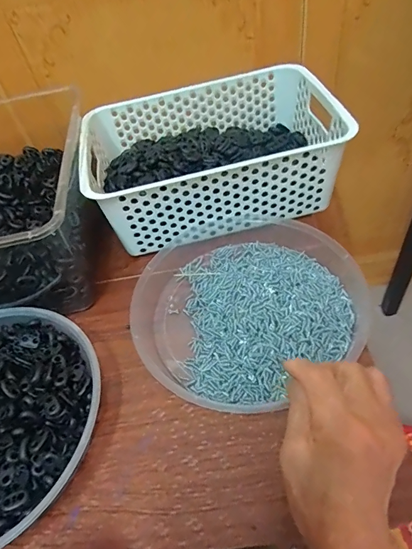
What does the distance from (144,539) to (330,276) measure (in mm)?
307

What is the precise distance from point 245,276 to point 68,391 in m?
0.211

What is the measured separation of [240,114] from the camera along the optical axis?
1.931 feet

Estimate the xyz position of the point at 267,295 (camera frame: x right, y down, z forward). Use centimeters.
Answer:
(6.2, 2.1, 39.0)

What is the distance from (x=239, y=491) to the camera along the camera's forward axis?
317 millimetres

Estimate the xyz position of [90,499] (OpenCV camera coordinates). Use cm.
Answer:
(-9.8, 19.1, 32.7)

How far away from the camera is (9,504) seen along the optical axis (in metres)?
0.306

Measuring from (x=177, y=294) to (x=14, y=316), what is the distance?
0.589 ft

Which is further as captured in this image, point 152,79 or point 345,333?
point 152,79

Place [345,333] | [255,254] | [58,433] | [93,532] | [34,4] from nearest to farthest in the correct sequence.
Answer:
[93,532], [58,433], [345,333], [255,254], [34,4]

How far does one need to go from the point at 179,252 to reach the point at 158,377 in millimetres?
203

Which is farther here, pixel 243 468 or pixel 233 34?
pixel 233 34

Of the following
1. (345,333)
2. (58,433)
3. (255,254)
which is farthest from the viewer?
(255,254)

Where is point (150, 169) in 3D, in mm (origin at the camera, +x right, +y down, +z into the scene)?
(-68, -129, 473)

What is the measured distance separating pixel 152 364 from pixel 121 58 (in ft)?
1.614

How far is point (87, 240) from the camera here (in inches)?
21.27

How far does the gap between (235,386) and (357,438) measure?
0.519 feet

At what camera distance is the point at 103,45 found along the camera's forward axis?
0.585 metres

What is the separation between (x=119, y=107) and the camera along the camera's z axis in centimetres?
55.0

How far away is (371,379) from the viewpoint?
0.252 meters

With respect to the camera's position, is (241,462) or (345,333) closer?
(241,462)

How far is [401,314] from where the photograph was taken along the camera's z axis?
103.1cm

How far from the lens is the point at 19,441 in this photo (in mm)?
325
